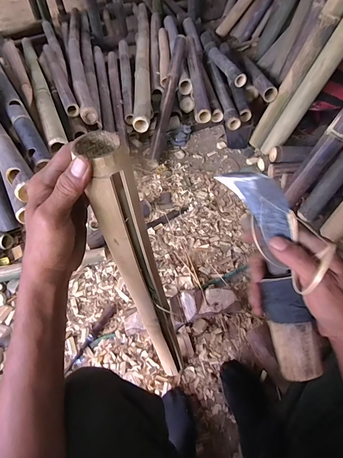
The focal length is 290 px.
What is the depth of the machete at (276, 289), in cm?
32.5
